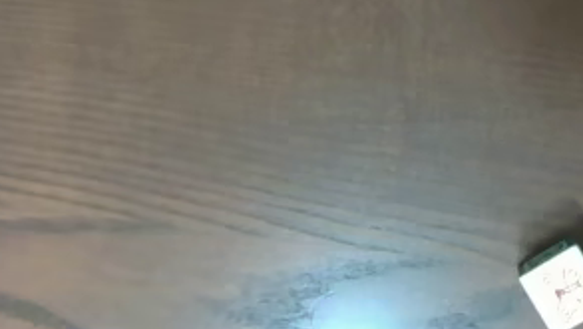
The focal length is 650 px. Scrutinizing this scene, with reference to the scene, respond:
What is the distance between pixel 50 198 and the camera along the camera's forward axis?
0.379 m

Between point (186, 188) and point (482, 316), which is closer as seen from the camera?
point (482, 316)

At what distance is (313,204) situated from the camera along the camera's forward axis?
0.334 m

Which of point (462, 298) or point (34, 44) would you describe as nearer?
point (462, 298)

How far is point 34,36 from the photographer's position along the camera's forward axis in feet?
1.252

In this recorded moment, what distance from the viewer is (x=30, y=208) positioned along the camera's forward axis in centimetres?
38.3

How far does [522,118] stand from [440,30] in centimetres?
5.9

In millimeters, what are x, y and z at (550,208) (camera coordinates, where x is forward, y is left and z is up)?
(297, -125, -22)

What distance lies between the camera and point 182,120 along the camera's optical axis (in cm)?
35.6

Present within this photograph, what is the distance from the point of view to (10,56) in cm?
38.6

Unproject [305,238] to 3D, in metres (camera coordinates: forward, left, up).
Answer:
(0.336, -0.009, -0.037)

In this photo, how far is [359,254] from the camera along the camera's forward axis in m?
0.327

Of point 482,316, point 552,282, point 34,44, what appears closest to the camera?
point 552,282

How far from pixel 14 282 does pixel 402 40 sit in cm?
24.7

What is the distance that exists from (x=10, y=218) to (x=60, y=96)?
72 mm

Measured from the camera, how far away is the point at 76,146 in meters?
0.374

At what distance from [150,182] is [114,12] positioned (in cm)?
9.2

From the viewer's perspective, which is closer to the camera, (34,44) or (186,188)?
(186,188)

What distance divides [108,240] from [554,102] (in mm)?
243

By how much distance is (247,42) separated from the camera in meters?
0.344

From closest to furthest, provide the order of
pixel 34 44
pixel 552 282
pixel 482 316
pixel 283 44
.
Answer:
pixel 552 282 < pixel 482 316 < pixel 283 44 < pixel 34 44

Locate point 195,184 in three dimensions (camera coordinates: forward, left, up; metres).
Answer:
(0.353, 0.047, -0.010)

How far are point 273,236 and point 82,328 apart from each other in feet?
0.385
